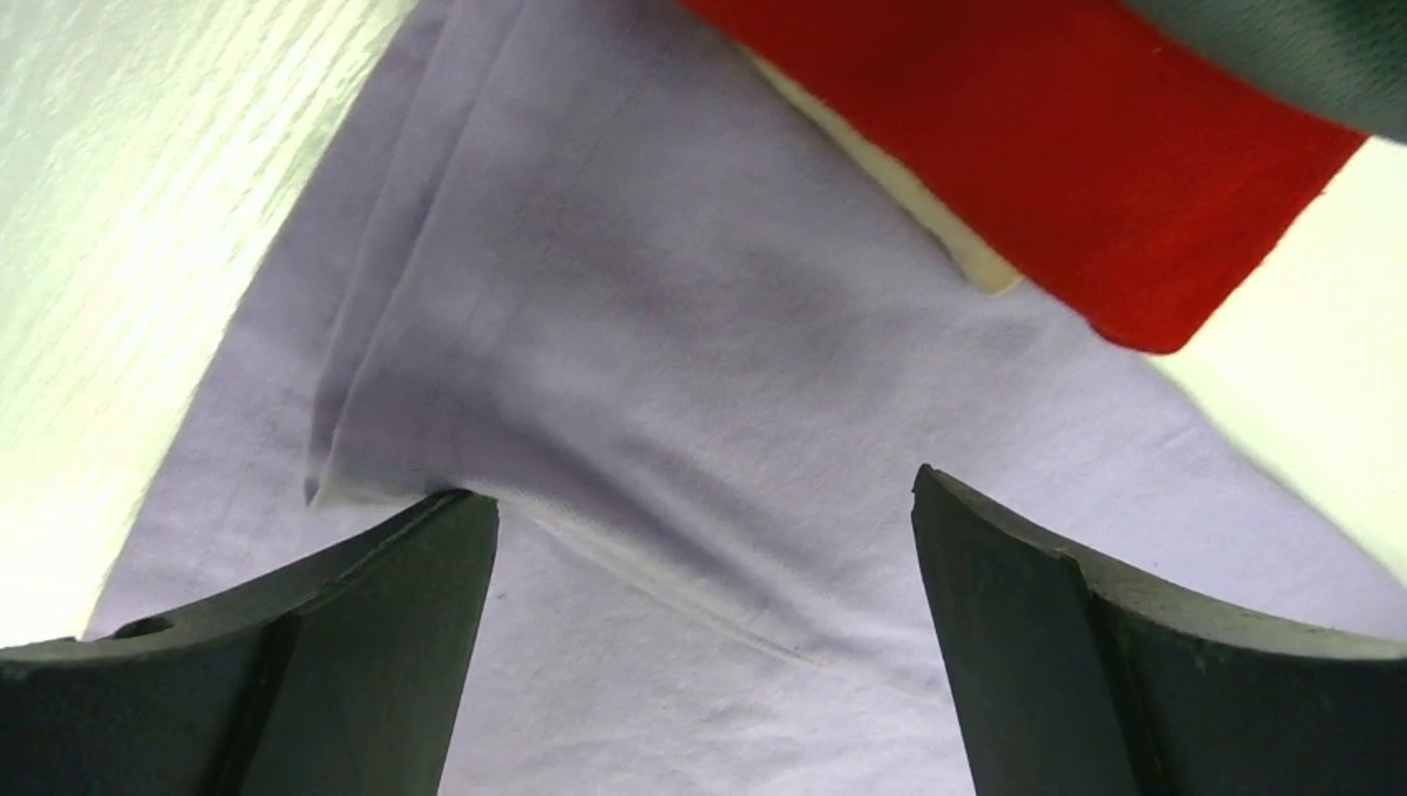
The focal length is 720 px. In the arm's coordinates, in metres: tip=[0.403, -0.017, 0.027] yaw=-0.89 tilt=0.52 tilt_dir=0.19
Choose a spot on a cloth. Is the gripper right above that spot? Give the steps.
Cloth: at (666, 340)
Spot straight below the gripper: (689, 457)
Offset right in the image ≈ -0.005 m
Offset up in the image ≈ 0.029 m
Image right, in the arm's axes = (cos(yaw), sin(yaw)) = (cos(-0.89), sin(-0.89)) = (0.629, -0.777)
Image up, in the arm's axes = (-sin(yaw), cos(yaw)) = (0.777, 0.629)
Move = offset right × image right + offset up × image up = -0.005 × (0.629, -0.777) + 0.029 × (0.777, 0.629) = (0.019, 0.022) m
Target = tip + move = (0.403, -0.017) + (0.019, 0.022) = (0.422, 0.005) m
Length of the move = √(0.019² + 0.022²) = 0.029 m
Lined up (within 0.02 m)? 0.029 ≥ 0.02, so no
